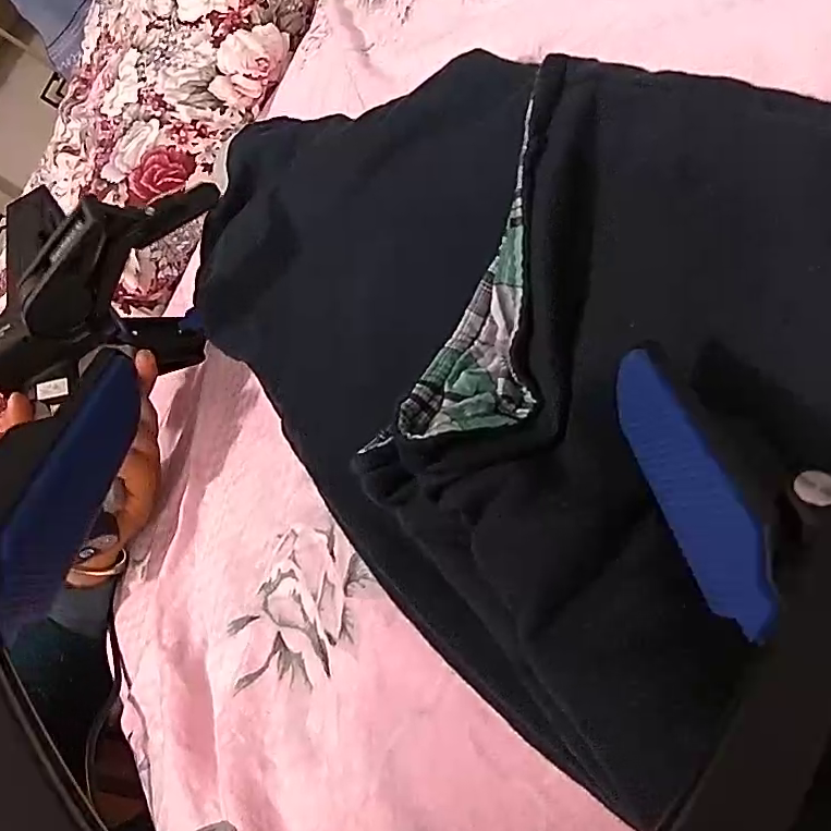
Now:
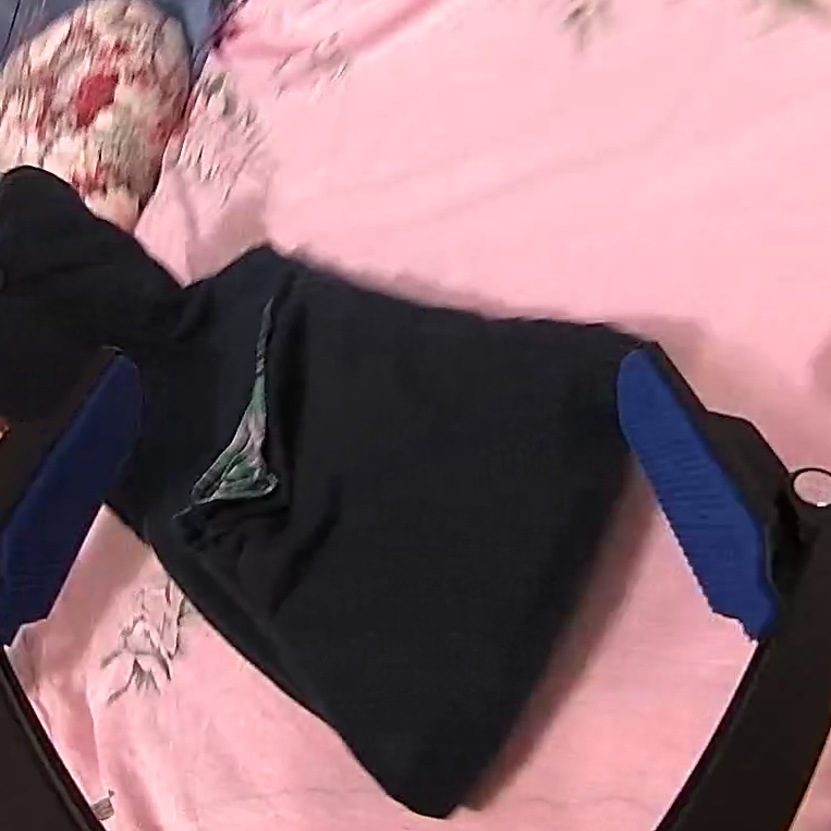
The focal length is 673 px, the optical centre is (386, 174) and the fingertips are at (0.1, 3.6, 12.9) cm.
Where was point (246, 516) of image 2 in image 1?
[490, 460]
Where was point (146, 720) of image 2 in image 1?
[289, 724]
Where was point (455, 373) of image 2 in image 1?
out of view
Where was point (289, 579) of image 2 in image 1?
[575, 575]
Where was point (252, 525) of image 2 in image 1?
[499, 474]
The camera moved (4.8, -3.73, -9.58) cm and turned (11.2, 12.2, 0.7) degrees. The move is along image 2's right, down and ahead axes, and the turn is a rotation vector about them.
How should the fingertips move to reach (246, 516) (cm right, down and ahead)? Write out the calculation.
Same point in image 1: (490, 460)
Lens distortion: too large to triangulate
Depth ≈ 22.9 cm
Right of the camera ≈ -5.3 cm
Down from the camera ≈ 13.1 cm
From the fingertips = (right, down, depth) − fingertips = (-5.3, 13.1, 22.9) − (0.1, 3.6, 12.9) = (-5.4, 9.5, 10.0) cm
Between the fingers? no
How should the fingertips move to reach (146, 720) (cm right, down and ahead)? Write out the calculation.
Same point in image 1: (289, 724)
Lens distortion: too large to triangulate
Depth ≈ 20.9 cm
Right of the camera ≈ -10.6 cm
Down from the camera ≈ 24.1 cm
From the fingertips = (right, down, depth) − fingertips = (-10.6, 24.1, 20.9) − (0.1, 3.6, 12.9) = (-10.7, 20.5, 8.0) cm
Between the fingers? no
